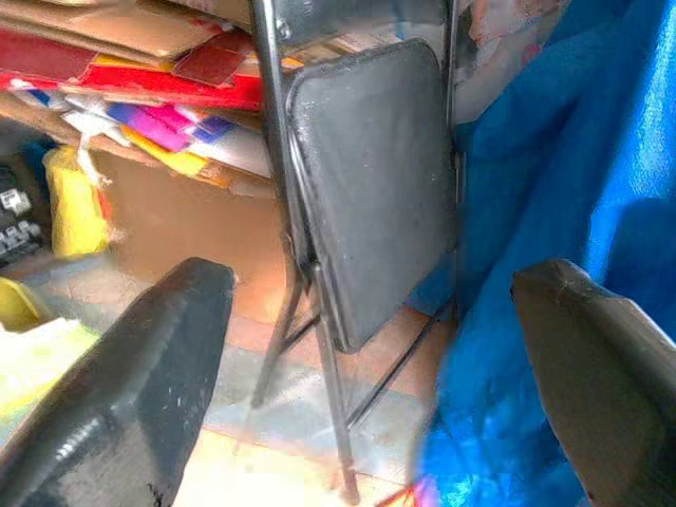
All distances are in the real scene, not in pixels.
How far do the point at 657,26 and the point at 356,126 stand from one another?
35.1cm

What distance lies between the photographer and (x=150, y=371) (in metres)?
0.062

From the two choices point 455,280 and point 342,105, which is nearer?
point 342,105

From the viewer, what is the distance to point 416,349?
925 millimetres

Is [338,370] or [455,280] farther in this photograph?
[455,280]

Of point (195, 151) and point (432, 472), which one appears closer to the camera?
point (195, 151)

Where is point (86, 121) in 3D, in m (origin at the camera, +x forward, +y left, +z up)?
(0.540, 0.319, 0.160)

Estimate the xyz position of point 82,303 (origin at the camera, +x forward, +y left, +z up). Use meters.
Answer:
(0.896, 0.536, -0.117)

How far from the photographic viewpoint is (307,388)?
0.854 metres

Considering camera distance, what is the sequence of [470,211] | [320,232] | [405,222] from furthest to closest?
[470,211] → [405,222] → [320,232]

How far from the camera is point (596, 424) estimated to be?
0.073 m

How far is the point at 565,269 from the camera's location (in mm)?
90

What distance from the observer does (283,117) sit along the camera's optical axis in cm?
42.6

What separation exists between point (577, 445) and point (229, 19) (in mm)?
646

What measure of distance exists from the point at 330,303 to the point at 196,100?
0.947ft

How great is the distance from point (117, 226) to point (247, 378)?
423 millimetres

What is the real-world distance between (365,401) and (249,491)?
0.250m

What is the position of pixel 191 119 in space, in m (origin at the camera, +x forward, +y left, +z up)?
(0.516, 0.176, 0.155)

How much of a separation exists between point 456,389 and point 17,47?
847 millimetres

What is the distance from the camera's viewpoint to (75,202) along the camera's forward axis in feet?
2.862

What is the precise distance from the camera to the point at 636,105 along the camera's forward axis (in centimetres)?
50.6

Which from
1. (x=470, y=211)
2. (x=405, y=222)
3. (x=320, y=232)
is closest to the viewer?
(x=320, y=232)

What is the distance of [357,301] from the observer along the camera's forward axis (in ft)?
1.829
